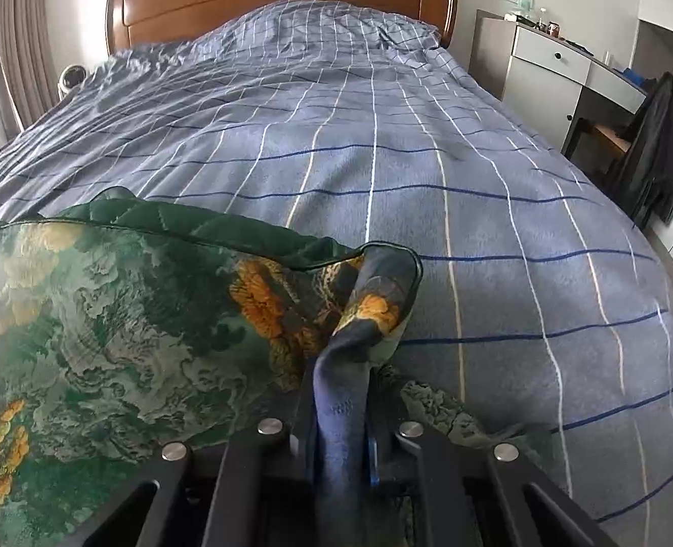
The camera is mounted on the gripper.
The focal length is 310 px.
Along the camera's viewing axis, the point at (372, 190) is 0.198 metres out.
The depth gap between the point at (533, 336) and the farther point at (495, 234) is 0.042 metres.
The estimated depth of the point at (363, 354) from the camera is 0.094 metres.
In camera coordinates, the point at (185, 133) has a depth of 0.305 metres.
